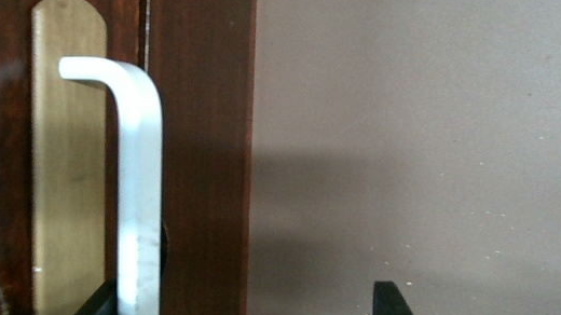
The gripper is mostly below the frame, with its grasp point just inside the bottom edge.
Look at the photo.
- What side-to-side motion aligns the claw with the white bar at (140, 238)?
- Left by 32 millimetres.
